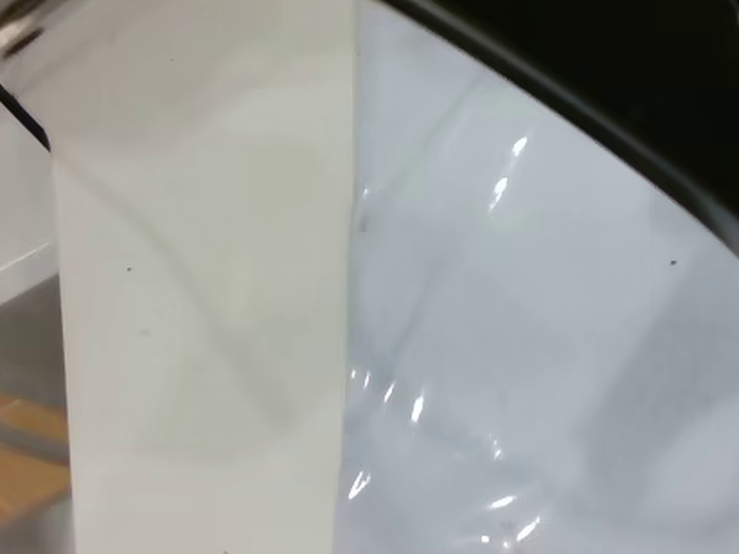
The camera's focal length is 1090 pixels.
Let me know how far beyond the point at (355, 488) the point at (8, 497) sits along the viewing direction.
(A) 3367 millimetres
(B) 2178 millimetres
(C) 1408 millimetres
C
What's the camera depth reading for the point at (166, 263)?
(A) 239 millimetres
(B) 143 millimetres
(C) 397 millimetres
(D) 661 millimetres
C
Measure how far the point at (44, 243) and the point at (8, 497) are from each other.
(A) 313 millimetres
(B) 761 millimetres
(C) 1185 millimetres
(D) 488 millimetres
B
